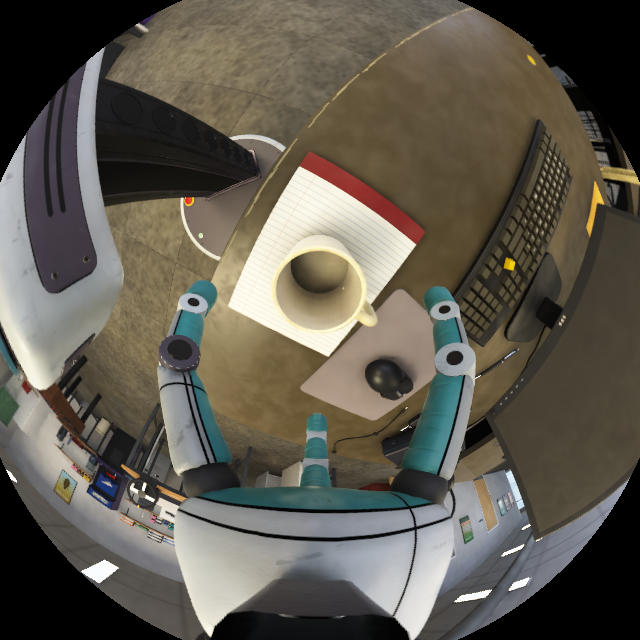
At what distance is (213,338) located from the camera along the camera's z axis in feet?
1.04

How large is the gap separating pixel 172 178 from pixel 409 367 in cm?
60.6

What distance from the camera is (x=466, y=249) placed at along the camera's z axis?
238 mm

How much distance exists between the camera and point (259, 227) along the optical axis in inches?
9.17

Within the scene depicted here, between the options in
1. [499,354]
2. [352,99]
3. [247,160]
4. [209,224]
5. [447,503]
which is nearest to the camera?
[352,99]

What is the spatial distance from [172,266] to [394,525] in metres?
1.34

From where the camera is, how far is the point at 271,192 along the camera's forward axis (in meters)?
0.21

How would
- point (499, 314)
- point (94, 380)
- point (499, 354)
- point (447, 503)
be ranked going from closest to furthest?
point (499, 314), point (499, 354), point (94, 380), point (447, 503)

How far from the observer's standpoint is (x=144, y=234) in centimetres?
86.7

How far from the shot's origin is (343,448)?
0.51 m

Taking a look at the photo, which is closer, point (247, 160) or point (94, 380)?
point (247, 160)

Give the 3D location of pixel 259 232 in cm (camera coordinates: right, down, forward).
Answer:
(-7.5, -10.8, 23.6)

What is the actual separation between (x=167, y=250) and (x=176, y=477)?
495.9 cm

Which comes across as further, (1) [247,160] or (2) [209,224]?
(2) [209,224]

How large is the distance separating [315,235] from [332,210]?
0.04 metres

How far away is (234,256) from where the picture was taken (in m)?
0.25

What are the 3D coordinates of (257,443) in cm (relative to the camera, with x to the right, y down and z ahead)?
(-68.7, 135.7, 196.1)

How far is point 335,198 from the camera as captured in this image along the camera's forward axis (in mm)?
211

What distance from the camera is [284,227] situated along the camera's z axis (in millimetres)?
228

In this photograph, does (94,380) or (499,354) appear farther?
(94,380)

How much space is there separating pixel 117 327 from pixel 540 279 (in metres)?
2.38

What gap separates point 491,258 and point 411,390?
0.865 feet

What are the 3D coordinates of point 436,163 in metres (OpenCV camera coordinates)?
(0.146, -0.196, 0.183)
